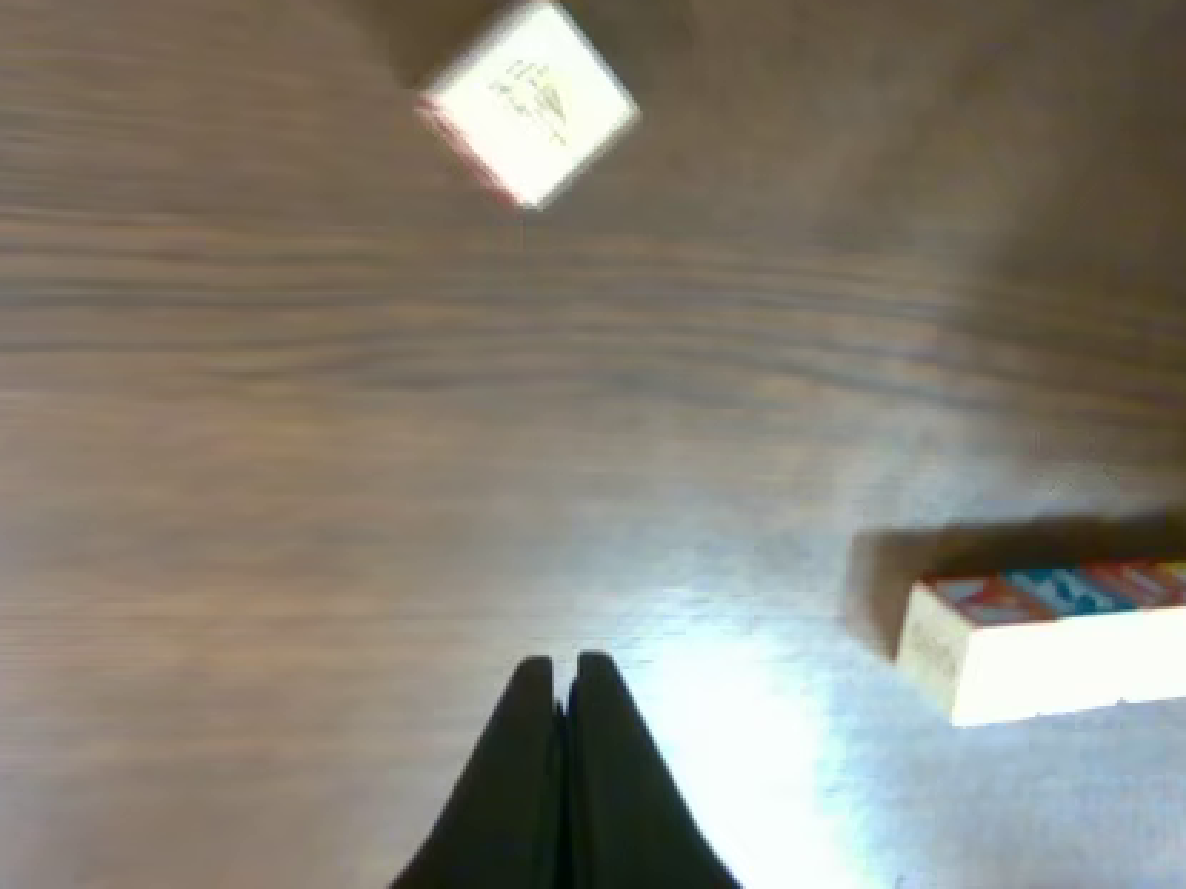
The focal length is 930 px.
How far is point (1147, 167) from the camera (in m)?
0.268
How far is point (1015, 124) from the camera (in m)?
0.253
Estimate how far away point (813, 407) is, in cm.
25.7
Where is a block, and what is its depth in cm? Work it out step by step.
Pixel: (530, 107)
Edge pixels: (469, 161), (592, 46)
Apparent size = √((592 - 469)² + (161 - 46)²) = 168 px
Real size ≈ 3.4 cm
Distance = focal length × real size / apparent size = 930 × 3.4 / 168 = 18.8 cm
